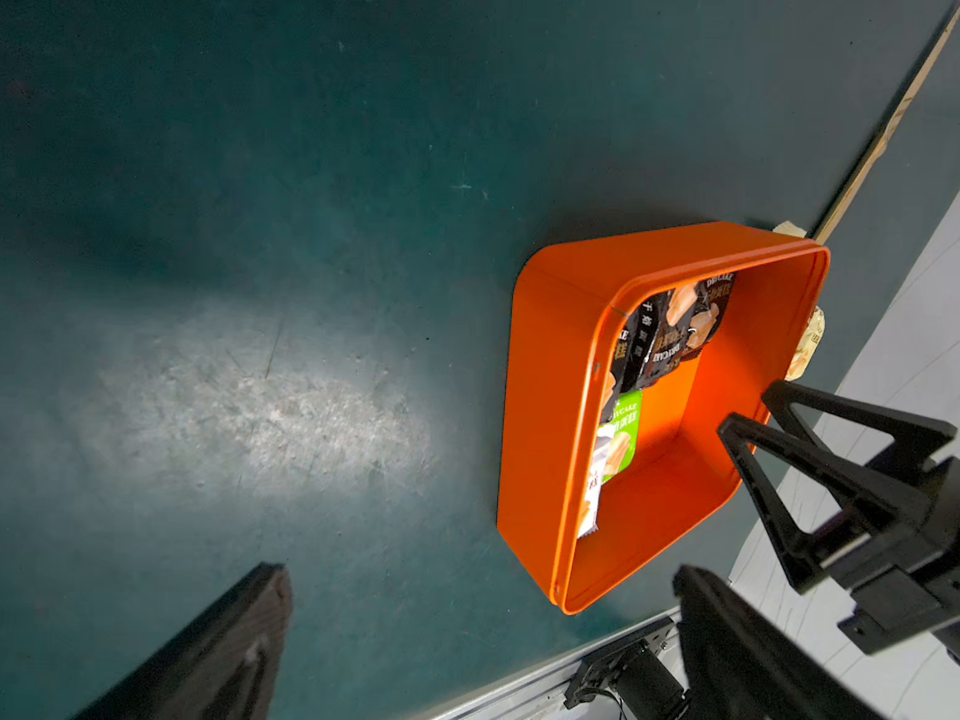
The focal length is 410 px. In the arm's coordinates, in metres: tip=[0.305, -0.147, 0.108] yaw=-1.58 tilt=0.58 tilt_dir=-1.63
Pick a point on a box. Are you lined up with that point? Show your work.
Box: pixel (543, 397)
Going straight down, the gripper lands at: (352, 393)
Offset right in the picture ~ 0.073 m
Offset up in the picture ~ -0.011 m
Picture right, in the arm's axes = (cos(yaw), sin(yaw)) = (cos(-1.58), sin(-1.58)) = (-0.009, -1.000)
Picture up, in the arm's axes = (-sin(yaw), cos(yaw)) = (1.000, -0.009)
Move = offset right * picture right + offset up * picture up = 0.073 * (-0.009, -1.000) + (-0.011) * (1.000, -0.009) = (-0.012, -0.073) m
New position = tip + move = (0.305, -0.147) + (-0.012, -0.073) = (0.293, -0.220) m
Length of the move = sqrt((-0.012)**2 + (-0.073)**2) = 0.074 m
Lined up (within 0.02 m)? 0.074 >= 0.02, so no
